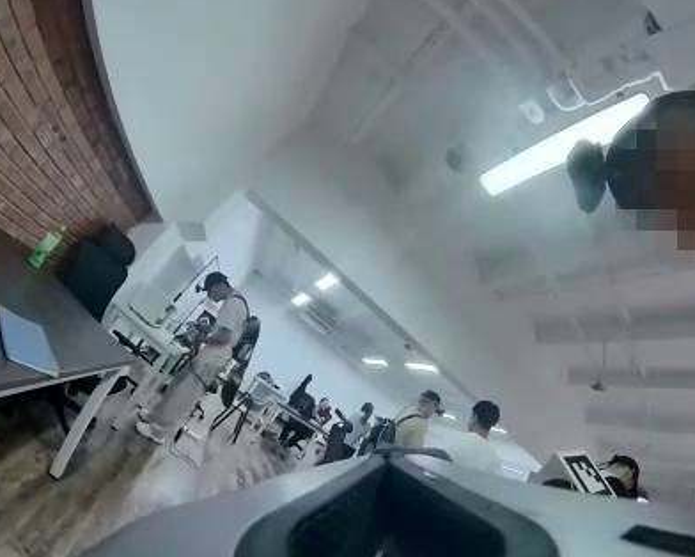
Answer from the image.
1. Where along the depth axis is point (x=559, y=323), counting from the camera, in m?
Somewhere near 2.92 m.
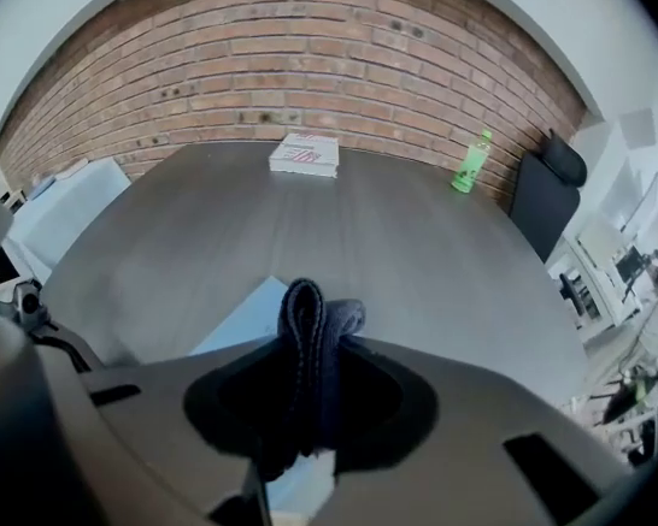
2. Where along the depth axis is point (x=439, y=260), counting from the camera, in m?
Somewhere near 0.30 m.
